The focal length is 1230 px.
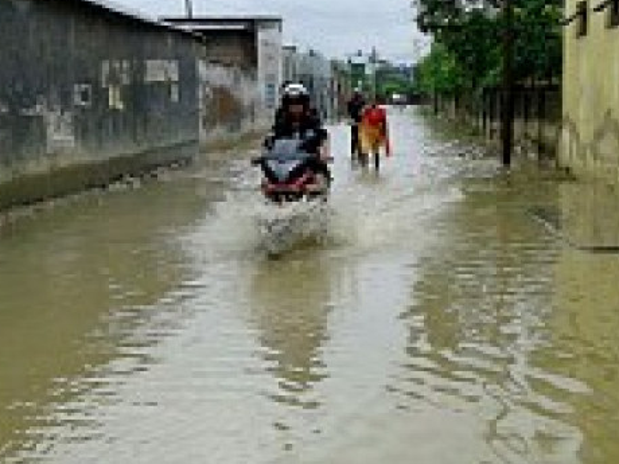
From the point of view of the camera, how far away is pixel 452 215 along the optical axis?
1580 centimetres

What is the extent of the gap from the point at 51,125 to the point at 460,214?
247 inches

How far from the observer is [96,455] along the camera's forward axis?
5.48 meters

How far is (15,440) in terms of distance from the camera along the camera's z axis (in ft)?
18.9

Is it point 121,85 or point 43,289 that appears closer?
point 43,289

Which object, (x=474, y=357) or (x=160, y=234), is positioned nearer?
(x=474, y=357)

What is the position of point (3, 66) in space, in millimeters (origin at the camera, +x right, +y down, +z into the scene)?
(-3934, -2125, 15966)

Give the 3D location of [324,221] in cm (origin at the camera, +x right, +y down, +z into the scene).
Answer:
(17, -11, 1315)

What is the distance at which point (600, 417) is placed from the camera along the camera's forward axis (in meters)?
5.96

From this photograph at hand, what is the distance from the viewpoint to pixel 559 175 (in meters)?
22.2

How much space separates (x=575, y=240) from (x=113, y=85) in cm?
1162

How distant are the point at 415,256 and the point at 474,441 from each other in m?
6.30

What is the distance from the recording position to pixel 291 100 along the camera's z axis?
13175mm

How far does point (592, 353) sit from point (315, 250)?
5.05 metres

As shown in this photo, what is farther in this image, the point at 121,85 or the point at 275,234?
the point at 121,85

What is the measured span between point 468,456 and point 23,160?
40.8 ft

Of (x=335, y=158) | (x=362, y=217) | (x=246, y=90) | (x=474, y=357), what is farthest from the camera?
(x=246, y=90)

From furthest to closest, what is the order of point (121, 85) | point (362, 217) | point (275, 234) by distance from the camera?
point (121, 85) > point (362, 217) > point (275, 234)

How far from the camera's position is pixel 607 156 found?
59.8 ft

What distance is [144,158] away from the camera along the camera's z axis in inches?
956

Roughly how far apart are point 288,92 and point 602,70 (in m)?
7.40

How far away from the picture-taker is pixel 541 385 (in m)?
6.62

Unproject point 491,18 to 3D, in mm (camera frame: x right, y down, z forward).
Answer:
(5247, -6151, 35560)
